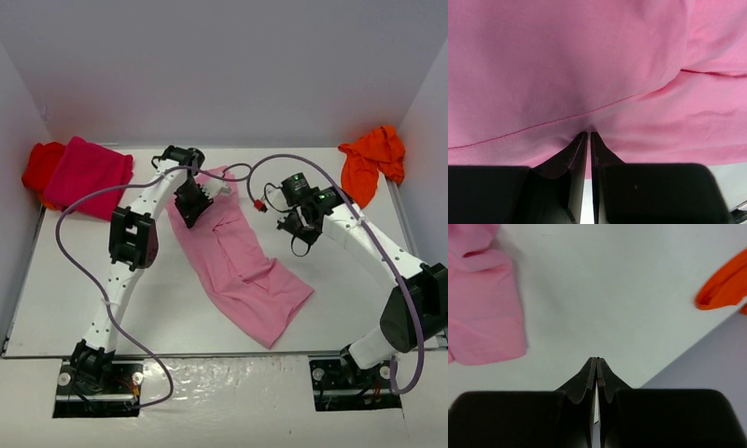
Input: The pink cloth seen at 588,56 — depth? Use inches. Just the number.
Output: 4.2
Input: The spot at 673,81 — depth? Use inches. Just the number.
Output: 5.1
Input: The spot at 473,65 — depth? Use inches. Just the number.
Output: 3.8
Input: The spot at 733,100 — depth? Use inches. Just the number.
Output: 5.9
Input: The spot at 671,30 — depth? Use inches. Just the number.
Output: 4.2
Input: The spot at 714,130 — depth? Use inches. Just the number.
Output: 6.6
